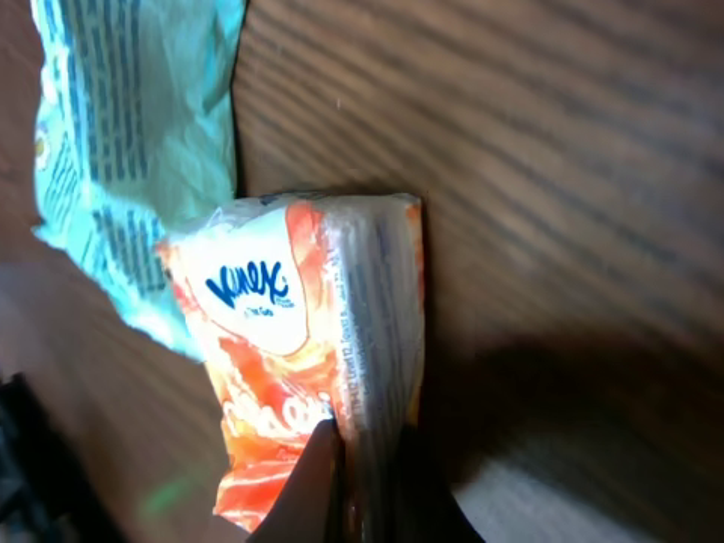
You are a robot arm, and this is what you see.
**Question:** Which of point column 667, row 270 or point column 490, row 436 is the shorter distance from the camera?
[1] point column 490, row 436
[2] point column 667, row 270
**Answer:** 2

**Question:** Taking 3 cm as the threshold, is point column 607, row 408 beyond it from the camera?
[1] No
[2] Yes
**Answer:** 2

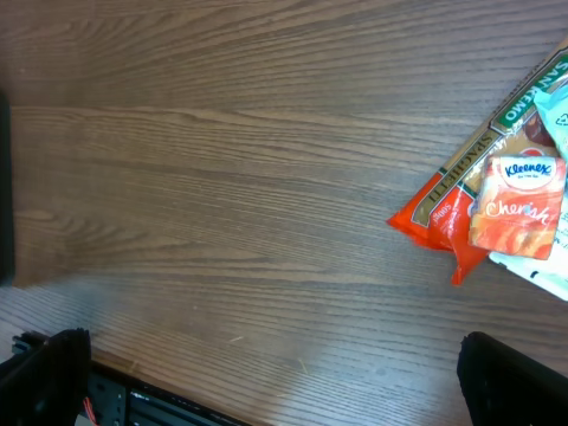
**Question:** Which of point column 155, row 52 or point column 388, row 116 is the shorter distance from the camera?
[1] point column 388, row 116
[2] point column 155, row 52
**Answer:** 1

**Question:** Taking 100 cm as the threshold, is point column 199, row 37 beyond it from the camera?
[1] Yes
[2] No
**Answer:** 2

